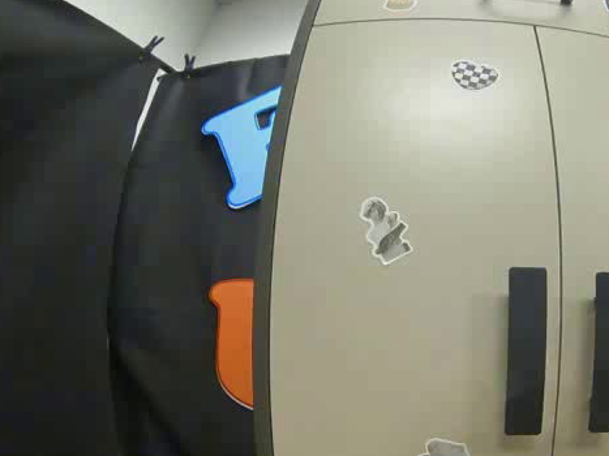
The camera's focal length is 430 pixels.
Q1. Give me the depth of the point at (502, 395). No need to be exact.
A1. 27 centimetres

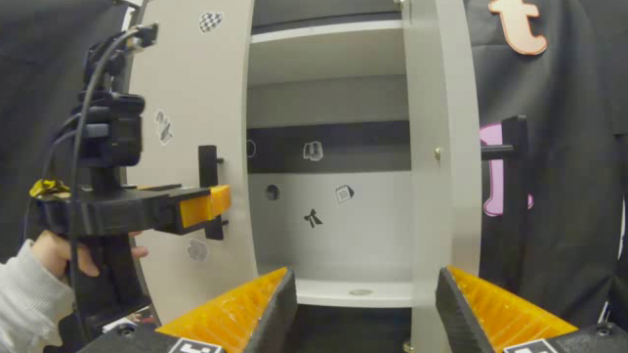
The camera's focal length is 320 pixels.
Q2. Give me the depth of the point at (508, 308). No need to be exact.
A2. 9 centimetres

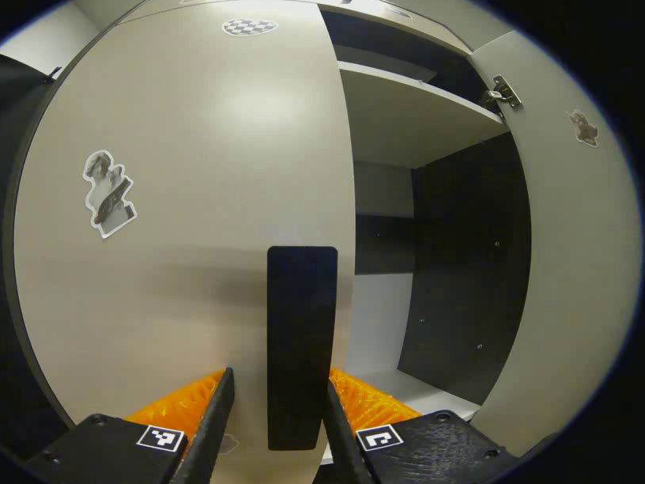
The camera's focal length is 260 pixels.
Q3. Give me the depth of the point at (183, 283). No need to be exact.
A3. 12 centimetres

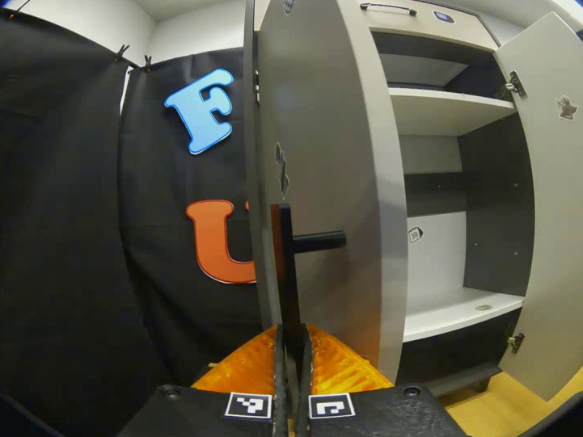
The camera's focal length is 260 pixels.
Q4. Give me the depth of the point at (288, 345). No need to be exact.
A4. 11 centimetres

